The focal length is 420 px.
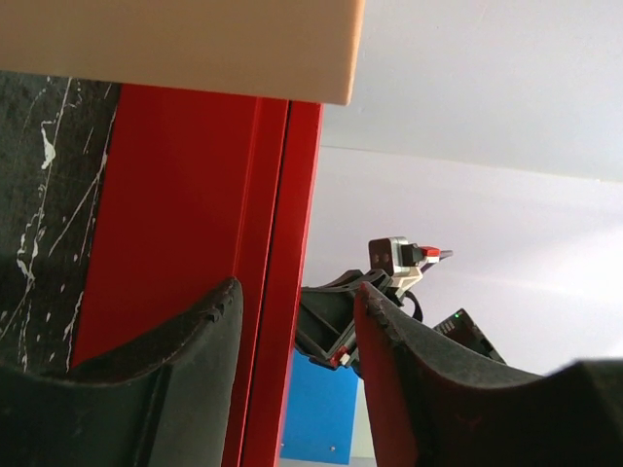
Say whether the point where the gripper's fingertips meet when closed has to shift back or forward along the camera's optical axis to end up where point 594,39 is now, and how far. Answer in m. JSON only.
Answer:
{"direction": "forward", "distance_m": 0.365}

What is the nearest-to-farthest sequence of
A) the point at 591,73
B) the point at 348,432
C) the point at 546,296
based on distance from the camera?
the point at 591,73 → the point at 348,432 → the point at 546,296

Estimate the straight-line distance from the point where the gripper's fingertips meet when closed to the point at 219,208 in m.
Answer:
0.040

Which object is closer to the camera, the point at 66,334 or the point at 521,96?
the point at 66,334

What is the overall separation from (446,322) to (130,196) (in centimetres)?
34.3

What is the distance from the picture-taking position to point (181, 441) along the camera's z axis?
7.5cm

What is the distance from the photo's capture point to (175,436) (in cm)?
7.2

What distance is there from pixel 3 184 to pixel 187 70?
0.222 ft

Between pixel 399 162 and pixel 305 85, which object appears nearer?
pixel 305 85

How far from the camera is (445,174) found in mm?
904

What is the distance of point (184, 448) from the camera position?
77mm

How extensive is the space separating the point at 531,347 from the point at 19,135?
35.51 inches

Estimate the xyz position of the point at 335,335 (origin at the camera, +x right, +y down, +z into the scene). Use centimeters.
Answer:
(2.1, 9.1, 37.8)

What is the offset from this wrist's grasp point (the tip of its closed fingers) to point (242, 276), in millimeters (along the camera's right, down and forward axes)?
(-19, -4, 2)

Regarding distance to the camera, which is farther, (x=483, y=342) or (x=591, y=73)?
(x=591, y=73)

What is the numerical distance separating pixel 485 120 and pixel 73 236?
73.4cm

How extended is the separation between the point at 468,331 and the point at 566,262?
1.875 ft

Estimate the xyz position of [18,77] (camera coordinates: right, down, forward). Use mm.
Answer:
(-78, -42, 110)

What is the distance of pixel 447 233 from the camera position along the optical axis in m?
0.878

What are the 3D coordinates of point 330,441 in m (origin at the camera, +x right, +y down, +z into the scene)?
(0.032, 0.351, 0.705)

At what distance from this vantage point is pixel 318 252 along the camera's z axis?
0.884m

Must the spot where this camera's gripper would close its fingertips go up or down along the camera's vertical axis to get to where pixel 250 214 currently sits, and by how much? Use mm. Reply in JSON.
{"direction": "up", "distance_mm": 26}

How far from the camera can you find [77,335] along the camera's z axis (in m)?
0.150

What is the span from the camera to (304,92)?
8.3 cm

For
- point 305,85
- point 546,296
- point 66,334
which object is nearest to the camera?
point 305,85

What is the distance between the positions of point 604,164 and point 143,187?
93.0 centimetres

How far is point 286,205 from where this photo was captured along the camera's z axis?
0.522 ft
